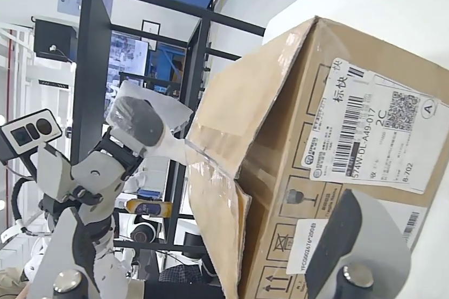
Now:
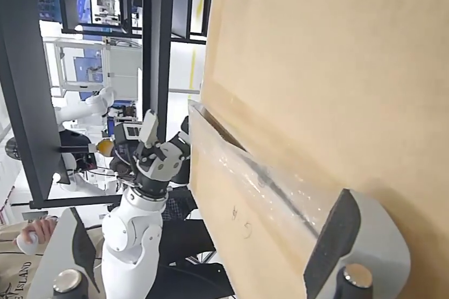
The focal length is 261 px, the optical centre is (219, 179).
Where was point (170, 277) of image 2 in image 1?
out of view
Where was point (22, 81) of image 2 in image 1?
[84, 147]
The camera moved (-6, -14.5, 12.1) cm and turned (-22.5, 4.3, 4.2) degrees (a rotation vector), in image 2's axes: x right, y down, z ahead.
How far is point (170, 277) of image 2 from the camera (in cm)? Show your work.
Same point in image 1: out of view, so can't triangulate
Depth by eye ≈ 85.3 cm
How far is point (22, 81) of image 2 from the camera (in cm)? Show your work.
Same point in image 1: (84, 147)
Lens distortion: too large to triangulate
Depth by eye ≈ 56.7 cm
